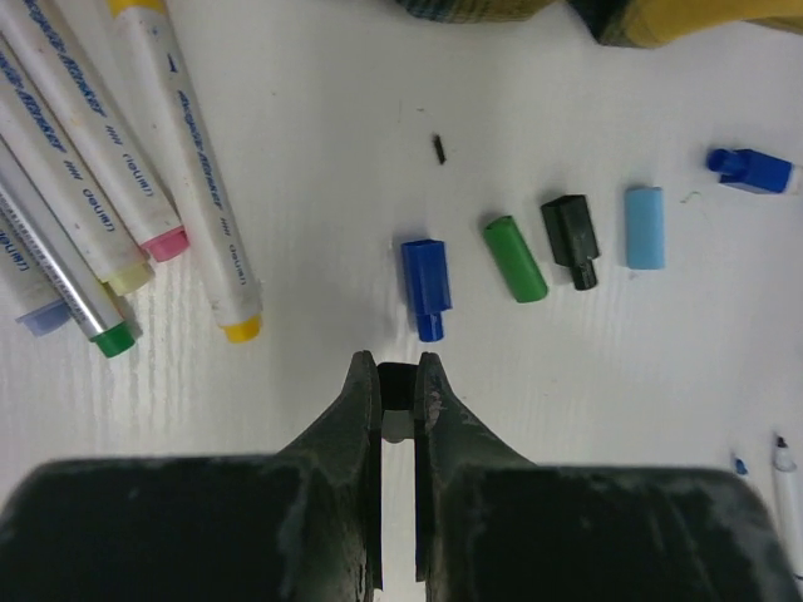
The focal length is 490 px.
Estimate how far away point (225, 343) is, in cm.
15.3
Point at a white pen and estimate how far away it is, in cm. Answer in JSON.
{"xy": [38, 31], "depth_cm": 11.8}
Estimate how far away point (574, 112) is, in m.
0.17
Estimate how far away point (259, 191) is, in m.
0.15
